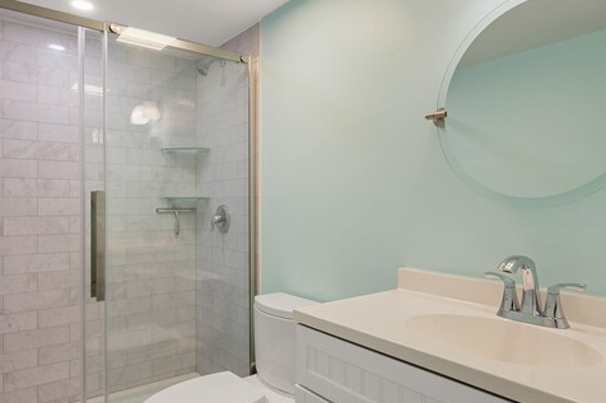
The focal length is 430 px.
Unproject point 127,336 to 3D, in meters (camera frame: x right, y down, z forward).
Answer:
(-0.84, 0.64, 2.06)

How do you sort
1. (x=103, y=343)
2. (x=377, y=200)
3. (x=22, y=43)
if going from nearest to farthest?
(x=377, y=200) < (x=103, y=343) < (x=22, y=43)

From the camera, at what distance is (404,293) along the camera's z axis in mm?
1526

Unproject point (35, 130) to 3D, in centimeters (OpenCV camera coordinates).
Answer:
(-161, -43, 255)

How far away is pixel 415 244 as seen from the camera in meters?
1.56

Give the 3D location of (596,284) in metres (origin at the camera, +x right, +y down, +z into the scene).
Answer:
(0.76, 0.21, 1.13)

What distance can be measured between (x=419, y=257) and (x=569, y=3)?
897 millimetres

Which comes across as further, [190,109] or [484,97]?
[190,109]

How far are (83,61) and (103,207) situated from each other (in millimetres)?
683

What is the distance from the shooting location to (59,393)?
263 centimetres

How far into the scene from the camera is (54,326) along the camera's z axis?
261cm

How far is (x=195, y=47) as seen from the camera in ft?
7.17

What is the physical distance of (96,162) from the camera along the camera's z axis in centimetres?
197

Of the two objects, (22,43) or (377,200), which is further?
(22,43)

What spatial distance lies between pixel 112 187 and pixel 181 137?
1.39 feet

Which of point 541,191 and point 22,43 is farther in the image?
point 22,43

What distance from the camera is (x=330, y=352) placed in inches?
45.4

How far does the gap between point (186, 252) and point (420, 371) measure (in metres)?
1.61

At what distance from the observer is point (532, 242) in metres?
1.25

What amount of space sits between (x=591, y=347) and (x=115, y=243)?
1.85 meters

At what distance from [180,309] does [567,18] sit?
2.05 metres

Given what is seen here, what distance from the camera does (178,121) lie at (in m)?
2.19

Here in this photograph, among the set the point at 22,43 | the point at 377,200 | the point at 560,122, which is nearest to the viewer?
the point at 560,122
